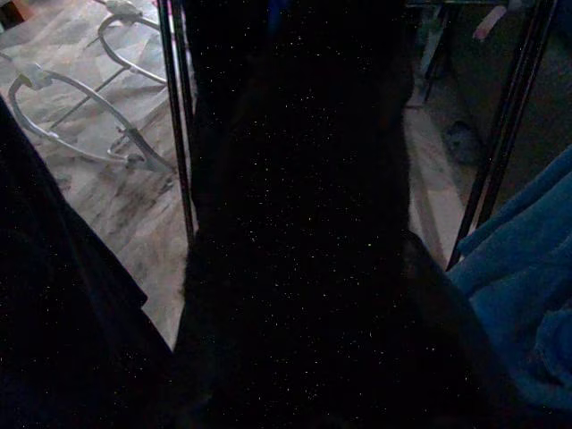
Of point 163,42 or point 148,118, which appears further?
point 148,118

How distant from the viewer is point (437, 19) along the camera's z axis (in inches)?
40.09

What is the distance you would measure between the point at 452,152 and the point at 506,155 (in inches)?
14.38

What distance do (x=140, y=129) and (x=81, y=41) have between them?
67.6 cm

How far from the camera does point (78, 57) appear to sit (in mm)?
1390

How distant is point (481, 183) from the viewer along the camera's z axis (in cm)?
70.1

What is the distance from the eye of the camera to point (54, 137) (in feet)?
3.567

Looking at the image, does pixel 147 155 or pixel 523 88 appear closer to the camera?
pixel 523 88

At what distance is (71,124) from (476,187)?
117.3 cm

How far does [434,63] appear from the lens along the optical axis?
1.102 metres

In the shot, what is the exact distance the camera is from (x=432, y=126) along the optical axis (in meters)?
1.055

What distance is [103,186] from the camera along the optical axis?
100.4 centimetres

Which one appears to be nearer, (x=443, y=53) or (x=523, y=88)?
(x=523, y=88)

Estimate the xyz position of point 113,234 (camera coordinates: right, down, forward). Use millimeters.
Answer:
(-435, 59, 915)

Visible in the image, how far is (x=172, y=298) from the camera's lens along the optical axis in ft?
2.669

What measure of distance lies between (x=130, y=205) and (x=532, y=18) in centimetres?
93.9

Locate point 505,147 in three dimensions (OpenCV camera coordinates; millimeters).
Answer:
(392, -114, 642)

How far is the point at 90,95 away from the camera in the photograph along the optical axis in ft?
2.945

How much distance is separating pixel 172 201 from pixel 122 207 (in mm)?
133

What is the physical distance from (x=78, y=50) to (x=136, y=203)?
86.9cm

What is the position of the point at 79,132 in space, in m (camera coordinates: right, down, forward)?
(-0.646, -0.246, 1.133)
